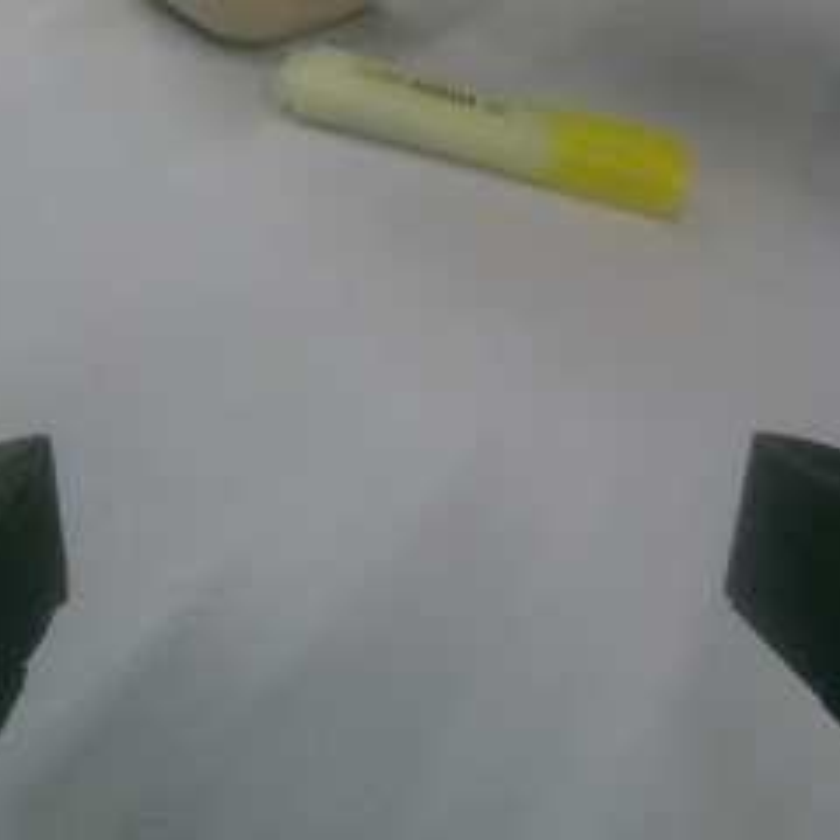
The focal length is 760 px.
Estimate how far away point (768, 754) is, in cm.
12.9
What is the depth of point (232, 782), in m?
0.12
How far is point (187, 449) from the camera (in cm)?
15.4
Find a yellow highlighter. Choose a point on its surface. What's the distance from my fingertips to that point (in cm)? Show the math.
Where the fingertips would meet: pixel (387, 470), depth ≈ 11.4 cm
Yellow highlighter: pixel (596, 155), depth ≈ 21.1 cm
Forward = object depth − fingertip depth = 21.1 − 11.4 = 9.7 cm
Right of the fingertips ≈ 6.7 cm
Down from the fingertips ≈ -8.1 cm
Straight-line distance = √(forward² + right² + down²) = √(9.7² + 6.7² + (-8.1)²) = 14.3 cm
